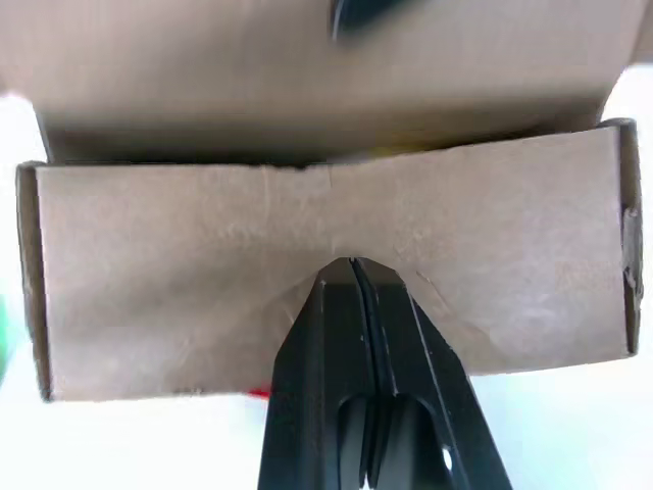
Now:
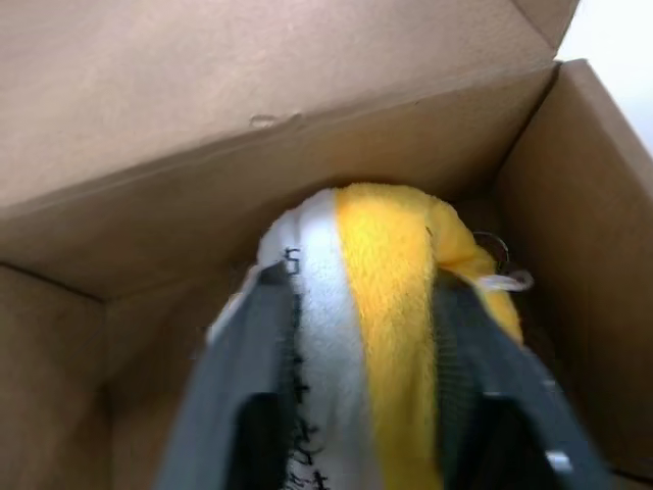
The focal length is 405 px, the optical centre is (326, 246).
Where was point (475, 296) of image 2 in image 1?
on the gripper
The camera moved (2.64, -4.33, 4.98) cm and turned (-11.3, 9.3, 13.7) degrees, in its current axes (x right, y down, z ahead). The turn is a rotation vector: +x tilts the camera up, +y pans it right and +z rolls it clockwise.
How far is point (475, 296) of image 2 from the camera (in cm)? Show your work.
Same point in image 1: it moves with the camera, so can't triangulate
Depth by eye ≈ 7.3 cm
